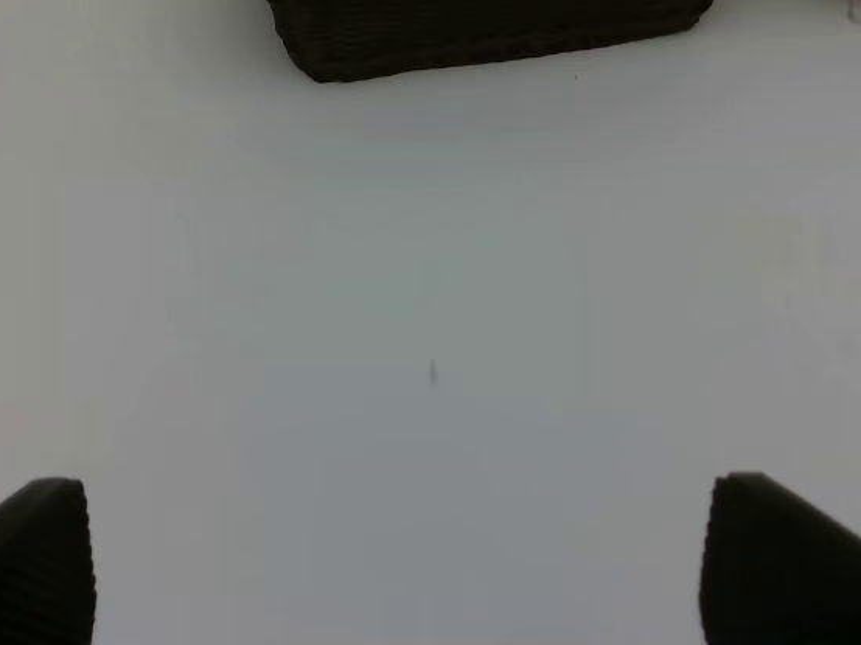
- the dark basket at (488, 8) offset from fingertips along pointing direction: 0.413 metres
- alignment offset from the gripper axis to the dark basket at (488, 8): right: 0.060 metres and up: 0.011 metres
